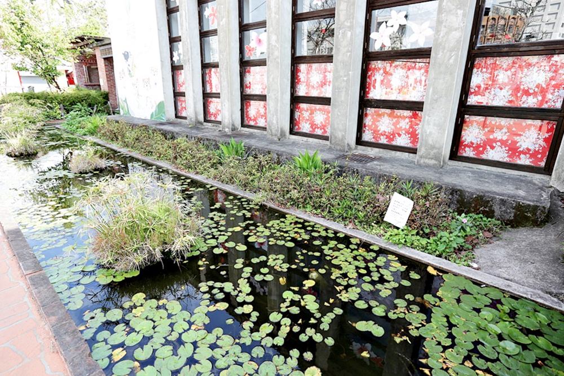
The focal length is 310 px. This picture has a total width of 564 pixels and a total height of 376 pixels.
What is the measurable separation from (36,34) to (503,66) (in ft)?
64.4

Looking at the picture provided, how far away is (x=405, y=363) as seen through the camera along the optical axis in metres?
2.25

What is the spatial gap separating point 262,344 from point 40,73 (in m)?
20.1

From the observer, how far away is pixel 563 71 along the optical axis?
4070 mm

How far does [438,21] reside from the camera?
4.52m

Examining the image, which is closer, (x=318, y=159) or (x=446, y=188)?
(x=446, y=188)

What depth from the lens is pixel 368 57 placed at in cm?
567

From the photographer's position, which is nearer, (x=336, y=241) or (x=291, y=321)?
(x=291, y=321)

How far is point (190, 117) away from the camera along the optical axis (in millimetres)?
9805

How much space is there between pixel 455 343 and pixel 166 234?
3.00m

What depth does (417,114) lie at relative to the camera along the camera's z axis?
5.30 meters

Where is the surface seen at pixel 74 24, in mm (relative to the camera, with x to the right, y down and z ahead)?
(-14559, -11457, 21812)

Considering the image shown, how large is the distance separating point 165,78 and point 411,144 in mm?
8612

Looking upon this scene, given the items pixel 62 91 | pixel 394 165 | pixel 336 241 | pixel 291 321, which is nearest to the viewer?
pixel 291 321

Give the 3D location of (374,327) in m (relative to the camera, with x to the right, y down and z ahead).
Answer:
(0.77, 1.16, 2.59)

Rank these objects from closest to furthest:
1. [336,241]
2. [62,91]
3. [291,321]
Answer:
[291,321]
[336,241]
[62,91]

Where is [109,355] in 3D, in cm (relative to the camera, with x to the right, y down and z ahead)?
(-129, 125, 233)

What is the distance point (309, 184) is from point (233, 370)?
3.10 meters

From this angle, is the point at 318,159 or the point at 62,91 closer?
the point at 318,159

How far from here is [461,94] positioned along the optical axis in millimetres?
4797

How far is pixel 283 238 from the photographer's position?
13.3 ft

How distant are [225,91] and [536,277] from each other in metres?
7.38

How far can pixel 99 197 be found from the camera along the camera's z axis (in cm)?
351
